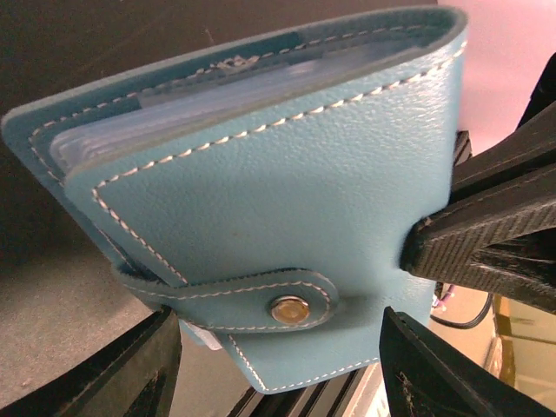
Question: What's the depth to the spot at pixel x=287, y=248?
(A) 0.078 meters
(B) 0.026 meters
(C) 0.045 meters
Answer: A

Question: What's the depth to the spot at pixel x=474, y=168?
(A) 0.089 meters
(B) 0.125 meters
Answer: A

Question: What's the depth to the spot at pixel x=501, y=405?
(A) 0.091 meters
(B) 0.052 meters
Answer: B

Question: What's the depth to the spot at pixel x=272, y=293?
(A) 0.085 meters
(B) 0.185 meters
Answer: A

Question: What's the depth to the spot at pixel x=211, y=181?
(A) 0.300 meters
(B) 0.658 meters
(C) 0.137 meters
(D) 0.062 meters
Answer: D

